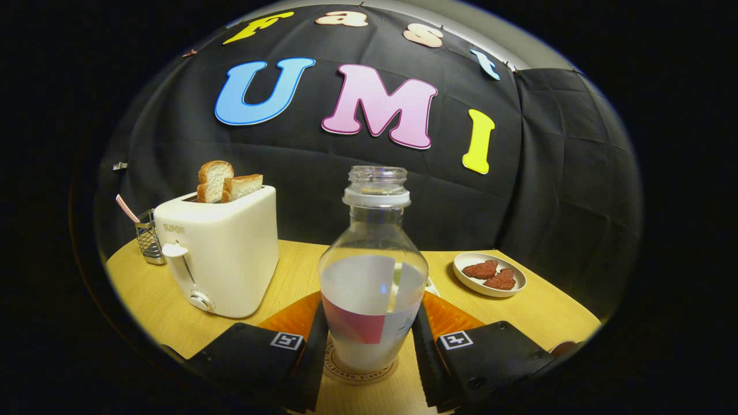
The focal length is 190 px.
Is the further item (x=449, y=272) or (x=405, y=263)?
(x=449, y=272)

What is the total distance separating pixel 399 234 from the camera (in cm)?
9.5

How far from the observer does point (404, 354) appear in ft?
0.547

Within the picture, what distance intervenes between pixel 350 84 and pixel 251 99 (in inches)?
11.94

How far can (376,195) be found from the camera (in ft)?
0.275

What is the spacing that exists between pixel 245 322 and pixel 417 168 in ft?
1.981

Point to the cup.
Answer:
(429, 286)

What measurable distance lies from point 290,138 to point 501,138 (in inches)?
33.39

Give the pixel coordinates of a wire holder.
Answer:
(150, 237)

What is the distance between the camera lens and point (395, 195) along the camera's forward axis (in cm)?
8.5

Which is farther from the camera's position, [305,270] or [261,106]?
[261,106]

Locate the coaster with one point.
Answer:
[360, 369]

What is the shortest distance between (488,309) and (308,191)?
20.96 inches

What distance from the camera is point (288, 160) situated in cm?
45.5

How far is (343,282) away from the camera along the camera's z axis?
3.36 inches

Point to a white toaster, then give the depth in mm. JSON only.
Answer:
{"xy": [222, 256], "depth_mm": 134}

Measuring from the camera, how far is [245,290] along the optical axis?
16.3 cm

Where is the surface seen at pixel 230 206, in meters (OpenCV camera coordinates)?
(-0.148, -0.010, 0.154)

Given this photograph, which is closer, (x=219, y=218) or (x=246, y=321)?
(x=219, y=218)

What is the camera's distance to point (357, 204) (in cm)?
8.7

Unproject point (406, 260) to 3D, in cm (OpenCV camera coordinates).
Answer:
(1.6, 2.6, 8.9)
